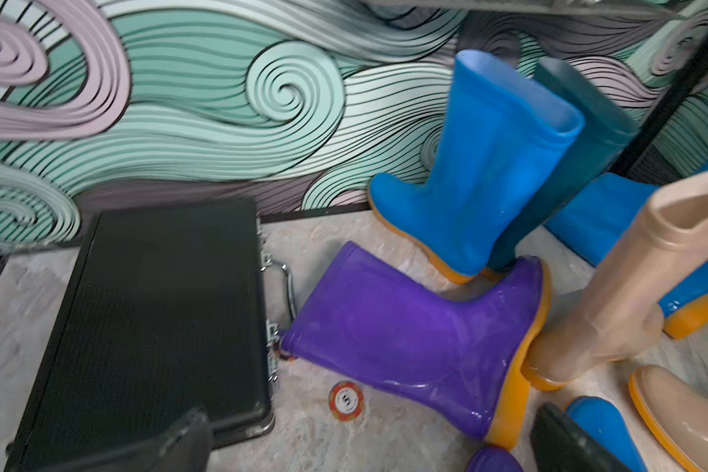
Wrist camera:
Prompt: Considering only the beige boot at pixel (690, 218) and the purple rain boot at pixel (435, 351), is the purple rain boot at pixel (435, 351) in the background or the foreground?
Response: the background

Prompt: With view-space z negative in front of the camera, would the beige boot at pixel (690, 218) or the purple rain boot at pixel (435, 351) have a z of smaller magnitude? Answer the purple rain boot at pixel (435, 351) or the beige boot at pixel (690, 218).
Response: the beige boot

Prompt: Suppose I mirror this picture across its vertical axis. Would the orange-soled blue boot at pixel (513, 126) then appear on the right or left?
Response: left

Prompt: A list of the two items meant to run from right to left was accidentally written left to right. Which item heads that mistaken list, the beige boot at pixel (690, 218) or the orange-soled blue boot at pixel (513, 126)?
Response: the orange-soled blue boot

